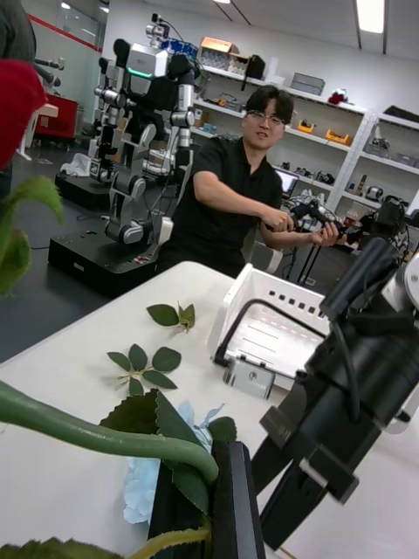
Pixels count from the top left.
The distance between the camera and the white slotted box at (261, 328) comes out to 0.79 m.
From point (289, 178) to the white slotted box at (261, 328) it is 2.46 m.
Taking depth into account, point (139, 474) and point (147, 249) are 2.25 m apart.
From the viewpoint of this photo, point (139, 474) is 0.39 m away.
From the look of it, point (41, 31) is 5.08 m from the camera.
